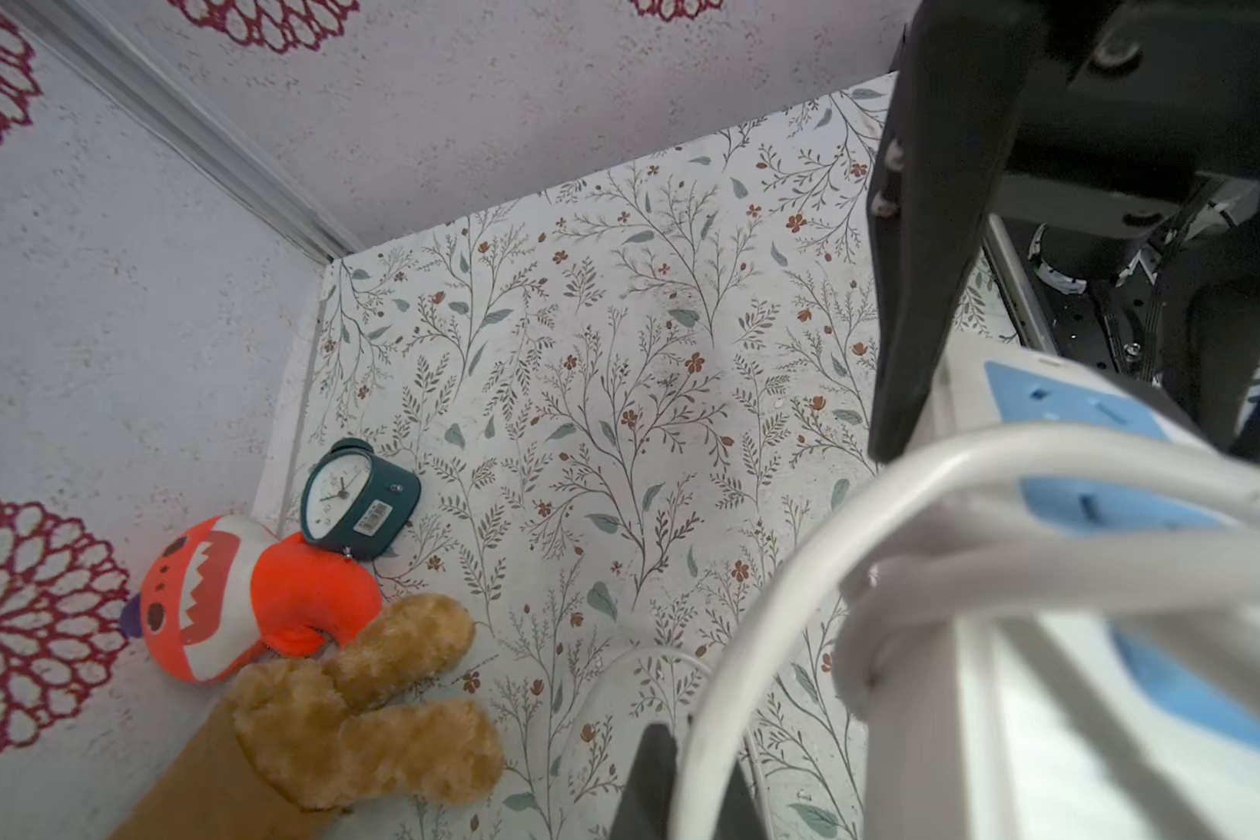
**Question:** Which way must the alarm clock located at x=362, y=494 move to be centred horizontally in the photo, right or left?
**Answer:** right

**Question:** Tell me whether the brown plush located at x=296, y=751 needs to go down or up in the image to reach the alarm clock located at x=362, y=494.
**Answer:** up

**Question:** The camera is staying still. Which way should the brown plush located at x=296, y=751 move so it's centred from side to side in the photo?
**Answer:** right

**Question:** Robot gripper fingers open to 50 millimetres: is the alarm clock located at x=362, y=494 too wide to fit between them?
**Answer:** yes

